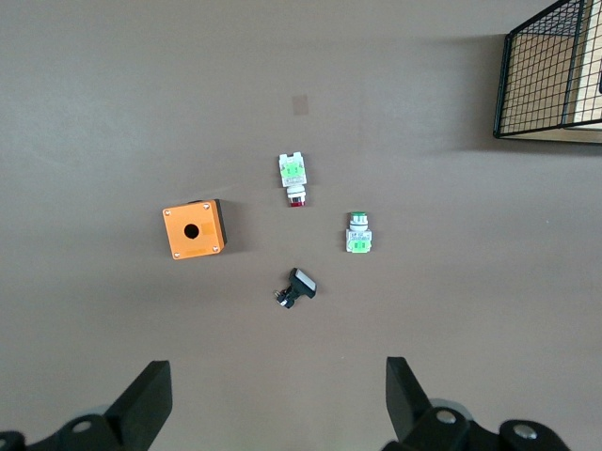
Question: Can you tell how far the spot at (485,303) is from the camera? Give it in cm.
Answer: It's about 63.4cm away.

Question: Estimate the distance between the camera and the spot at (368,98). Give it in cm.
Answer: I'd say 56.6cm.

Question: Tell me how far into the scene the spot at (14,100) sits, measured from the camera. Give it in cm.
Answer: 54.6cm.

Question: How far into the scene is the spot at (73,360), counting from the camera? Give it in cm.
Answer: The camera is 62.5cm from the spot at (73,360).

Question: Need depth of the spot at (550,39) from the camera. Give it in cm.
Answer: Estimated at 54.0cm.

